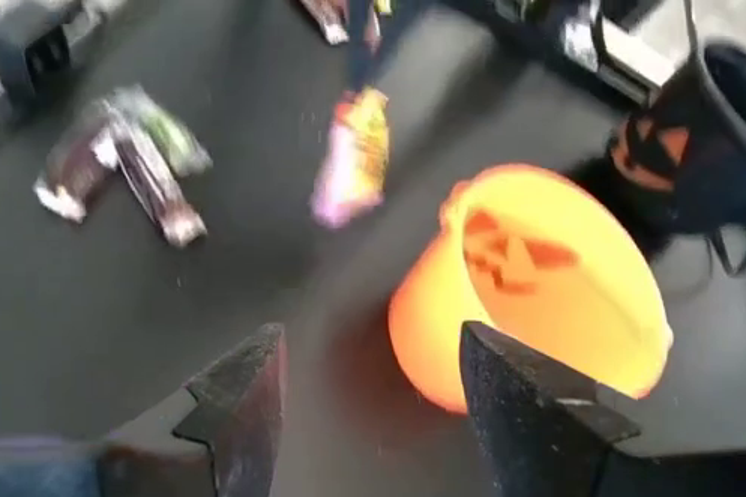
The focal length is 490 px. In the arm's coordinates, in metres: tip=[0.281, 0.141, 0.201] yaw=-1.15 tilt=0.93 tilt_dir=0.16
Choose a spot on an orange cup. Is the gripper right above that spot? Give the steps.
Orange cup: pixel (530, 268)
Spot straight below the gripper: (225, 470)
Gap right in the picture ~ 0.206 m
Gap up in the picture ~ 0.144 m
Picture right, in the arm's axes = (cos(yaw), sin(yaw)) = (cos(-1.15), sin(-1.15)) = (0.408, -0.913)
Picture up, in the arm's axes = (-sin(yaw), cos(yaw)) = (0.913, 0.408)
Move = gap right * picture right + gap up * picture up = 0.206 * (0.408, -0.913) + 0.144 * (0.913, 0.408) = (0.216, -0.129) m
Target = tip + move = (0.281, 0.141) + (0.216, -0.129) = (0.497, 0.012) m
Length of the move = sqrt(0.216**2 + (-0.129)**2) = 0.252 m
Lined up (within 0.02 m)? 0.252 >= 0.02, so no
